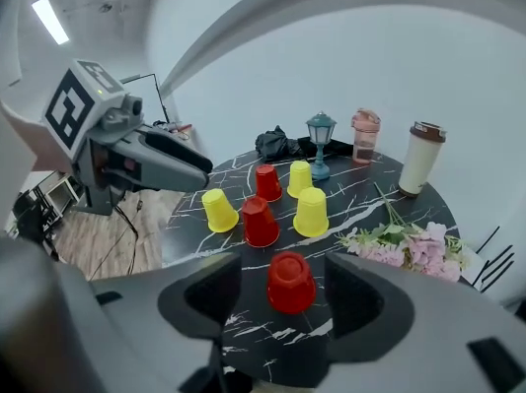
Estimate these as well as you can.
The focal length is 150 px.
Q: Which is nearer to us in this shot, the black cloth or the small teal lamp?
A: The small teal lamp
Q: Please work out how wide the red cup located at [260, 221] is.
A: Around 2.2 in
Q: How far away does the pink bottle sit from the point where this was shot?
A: Around 17.7 in
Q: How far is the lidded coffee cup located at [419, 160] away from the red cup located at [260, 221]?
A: Around 15.3 in
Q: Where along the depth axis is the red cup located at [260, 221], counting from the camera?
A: Around 9.8 in
